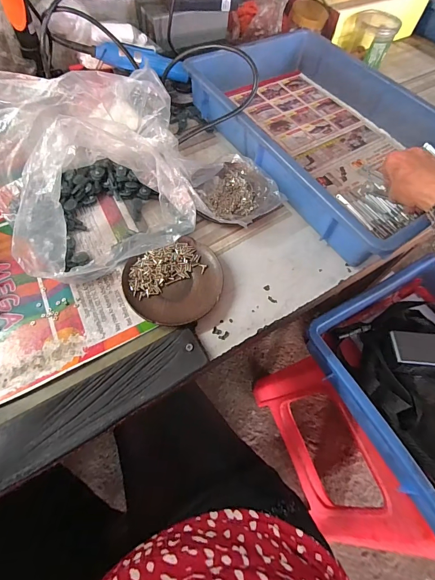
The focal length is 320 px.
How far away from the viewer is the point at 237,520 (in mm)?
403

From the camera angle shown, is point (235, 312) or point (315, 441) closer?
point (235, 312)

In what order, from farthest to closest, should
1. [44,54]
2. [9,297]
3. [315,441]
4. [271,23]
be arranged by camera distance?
[315,441]
[271,23]
[44,54]
[9,297]

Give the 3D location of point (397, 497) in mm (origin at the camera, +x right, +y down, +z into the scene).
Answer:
(251, 280, 514)

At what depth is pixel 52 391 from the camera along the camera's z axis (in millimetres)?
327

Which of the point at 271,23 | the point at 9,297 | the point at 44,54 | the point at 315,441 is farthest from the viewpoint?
the point at 315,441

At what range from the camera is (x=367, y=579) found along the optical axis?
842mm

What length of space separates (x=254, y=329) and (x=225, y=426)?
8.81 inches

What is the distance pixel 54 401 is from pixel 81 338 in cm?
6.3

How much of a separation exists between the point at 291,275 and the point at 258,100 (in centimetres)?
36.8

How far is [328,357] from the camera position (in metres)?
0.467

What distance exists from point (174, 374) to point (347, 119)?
53.0 cm

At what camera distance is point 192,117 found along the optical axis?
1.695 feet

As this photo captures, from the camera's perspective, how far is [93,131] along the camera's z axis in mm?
331

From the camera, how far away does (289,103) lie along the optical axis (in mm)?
556

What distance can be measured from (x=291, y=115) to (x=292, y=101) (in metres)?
0.047

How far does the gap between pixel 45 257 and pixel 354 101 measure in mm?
591

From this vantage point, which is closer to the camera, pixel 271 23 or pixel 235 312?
pixel 235 312

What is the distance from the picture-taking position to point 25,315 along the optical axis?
0.359 metres

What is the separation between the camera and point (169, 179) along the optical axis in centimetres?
38.8

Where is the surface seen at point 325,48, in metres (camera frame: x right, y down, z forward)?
(0.205, -0.460, 0.539)

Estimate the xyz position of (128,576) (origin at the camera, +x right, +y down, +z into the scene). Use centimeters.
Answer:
(-8.5, 26.1, 34.7)

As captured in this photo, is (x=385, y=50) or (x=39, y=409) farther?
(x=385, y=50)
